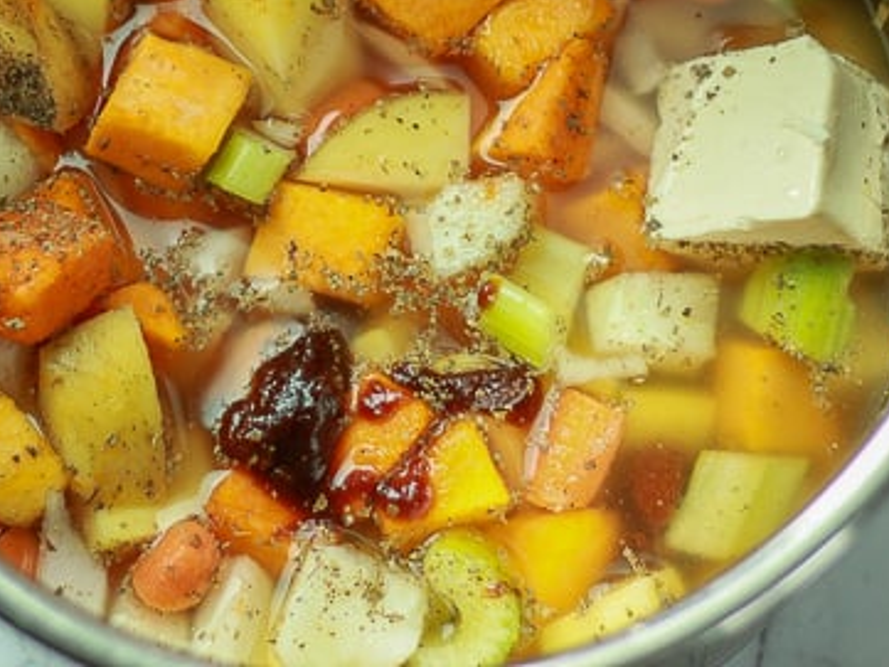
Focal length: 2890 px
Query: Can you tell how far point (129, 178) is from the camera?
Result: 50.2 centimetres.
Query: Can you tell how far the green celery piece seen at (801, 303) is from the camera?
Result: 48.6 centimetres.
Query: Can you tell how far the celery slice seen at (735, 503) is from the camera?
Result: 48.0 centimetres.
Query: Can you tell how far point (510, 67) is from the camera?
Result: 50.4 centimetres.
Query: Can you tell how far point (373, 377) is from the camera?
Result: 49.1 centimetres.
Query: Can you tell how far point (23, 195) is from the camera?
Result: 49.6 centimetres.
